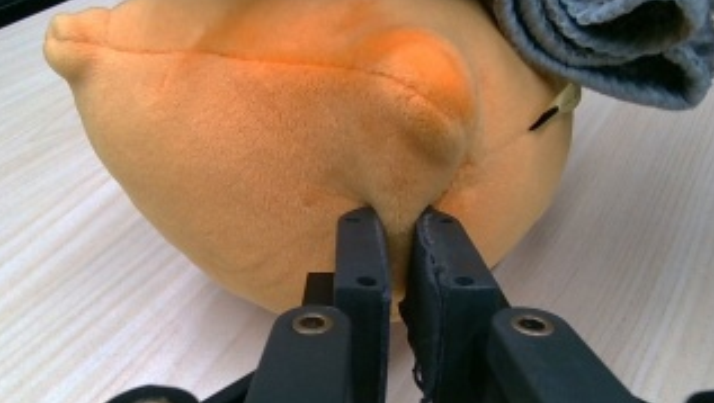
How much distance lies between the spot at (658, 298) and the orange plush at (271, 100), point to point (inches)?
5.8in
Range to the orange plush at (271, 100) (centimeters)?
9.5cm
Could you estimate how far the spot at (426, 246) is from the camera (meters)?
0.089m
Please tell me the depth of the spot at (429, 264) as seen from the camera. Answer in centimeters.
8.5cm
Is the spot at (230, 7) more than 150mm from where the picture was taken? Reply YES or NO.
NO
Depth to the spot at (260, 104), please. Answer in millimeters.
96mm
